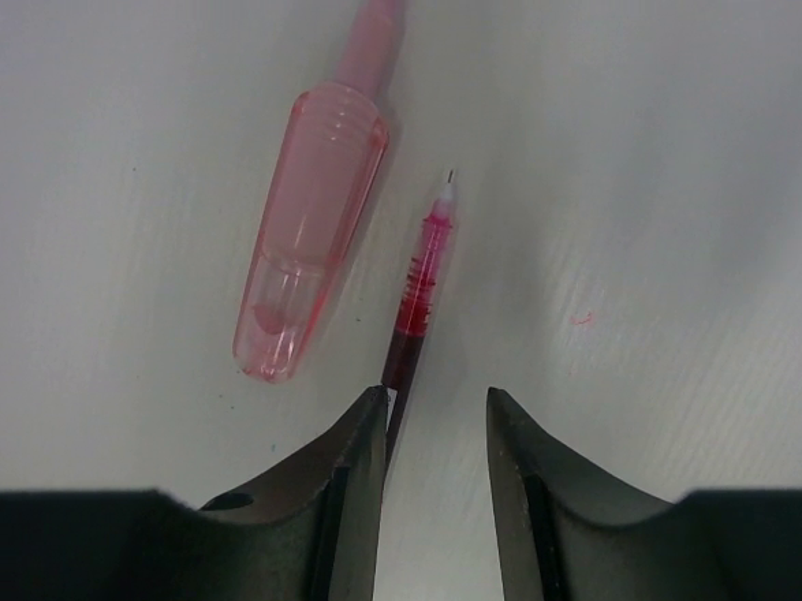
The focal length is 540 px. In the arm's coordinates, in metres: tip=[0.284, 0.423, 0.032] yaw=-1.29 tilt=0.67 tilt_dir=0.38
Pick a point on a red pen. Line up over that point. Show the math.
Red pen: pixel (411, 325)
Where the gripper would land: (442, 381)
Error right in the picture ≈ -0.008 m
Error up in the picture ≈ 0.019 m
Picture right, in the arm's axes = (cos(yaw), sin(yaw)) = (cos(-1.29), sin(-1.29)) = (0.277, -0.961)
Picture up, in the arm's axes = (-sin(yaw), cos(yaw)) = (0.961, 0.277)
Move = error right × picture right + error up × picture up = -0.008 × (0.277, -0.961) + 0.019 × (0.961, 0.277) = (0.016, 0.013) m
New position = tip + move = (0.284, 0.423) + (0.016, 0.013) = (0.300, 0.436) m
Length of the move = √(0.016² + 0.013²) = 0.021 m
Already lined up (within 0.02 m)? 0.021 ≥ 0.02, so no
